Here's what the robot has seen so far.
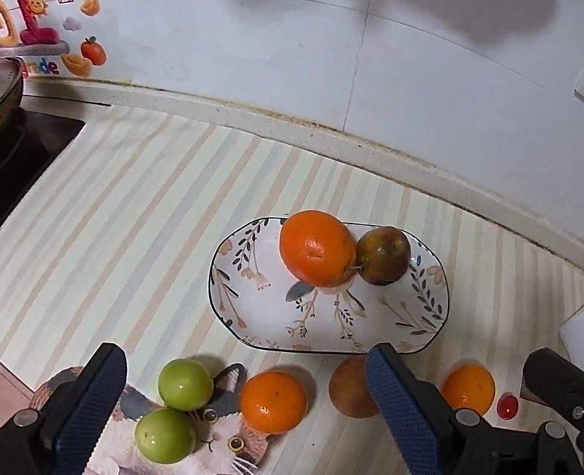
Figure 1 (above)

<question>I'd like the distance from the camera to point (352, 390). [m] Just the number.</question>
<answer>0.290</answer>
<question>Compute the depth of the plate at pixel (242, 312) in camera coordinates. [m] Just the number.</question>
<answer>0.360</answer>
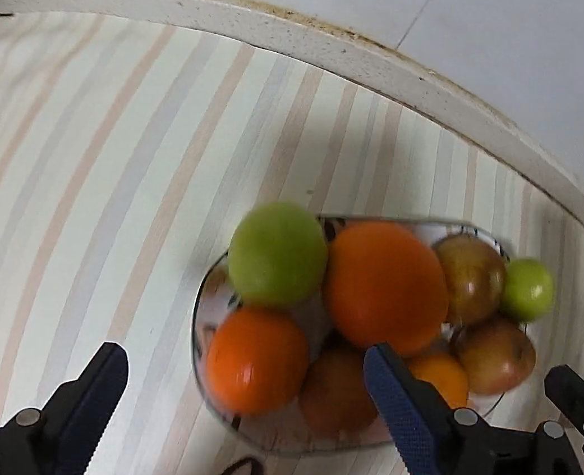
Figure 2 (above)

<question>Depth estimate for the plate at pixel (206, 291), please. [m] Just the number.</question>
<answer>0.201</answer>
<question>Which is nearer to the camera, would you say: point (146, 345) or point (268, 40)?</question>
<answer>point (146, 345)</answer>
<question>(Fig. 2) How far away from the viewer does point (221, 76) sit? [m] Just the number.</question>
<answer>0.270</answer>
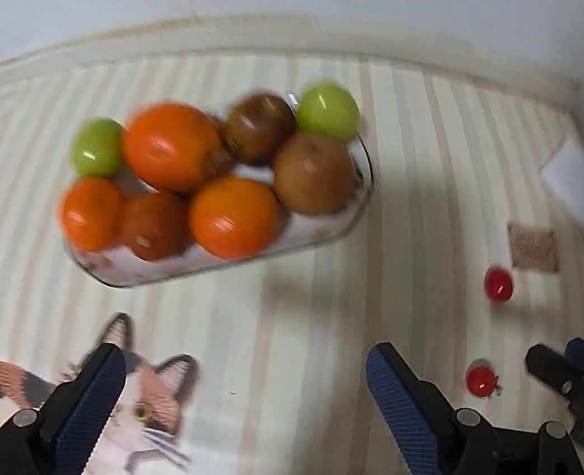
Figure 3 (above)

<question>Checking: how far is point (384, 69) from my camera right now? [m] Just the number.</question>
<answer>0.379</answer>
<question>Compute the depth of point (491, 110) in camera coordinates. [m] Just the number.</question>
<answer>0.365</answer>
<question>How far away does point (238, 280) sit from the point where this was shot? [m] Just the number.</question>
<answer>0.277</answer>
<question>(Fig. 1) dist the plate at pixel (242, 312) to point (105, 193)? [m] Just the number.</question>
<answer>0.272</answer>
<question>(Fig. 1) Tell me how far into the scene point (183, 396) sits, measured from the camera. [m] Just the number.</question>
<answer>0.270</answer>
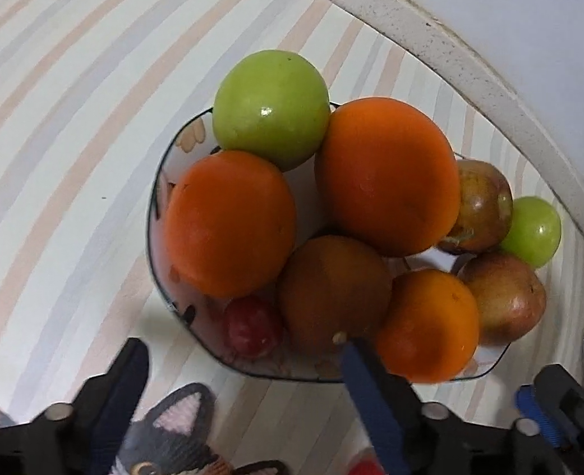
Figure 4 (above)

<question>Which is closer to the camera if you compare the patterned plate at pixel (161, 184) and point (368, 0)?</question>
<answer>patterned plate at pixel (161, 184)</answer>
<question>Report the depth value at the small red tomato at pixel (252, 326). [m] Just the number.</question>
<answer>0.144</answer>
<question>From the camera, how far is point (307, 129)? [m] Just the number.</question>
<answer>0.147</answer>
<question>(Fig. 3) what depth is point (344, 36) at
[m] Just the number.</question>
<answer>0.355</answer>
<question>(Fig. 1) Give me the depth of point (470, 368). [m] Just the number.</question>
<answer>0.320</answer>
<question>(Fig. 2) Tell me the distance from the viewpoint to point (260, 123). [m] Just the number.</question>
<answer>0.267</answer>
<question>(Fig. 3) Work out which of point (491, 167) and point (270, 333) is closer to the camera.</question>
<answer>point (270, 333)</answer>
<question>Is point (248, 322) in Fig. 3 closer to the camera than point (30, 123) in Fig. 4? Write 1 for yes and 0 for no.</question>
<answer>0</answer>
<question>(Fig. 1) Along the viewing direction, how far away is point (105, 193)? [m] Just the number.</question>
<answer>0.441</answer>
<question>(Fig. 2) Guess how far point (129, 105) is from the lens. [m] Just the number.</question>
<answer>0.247</answer>
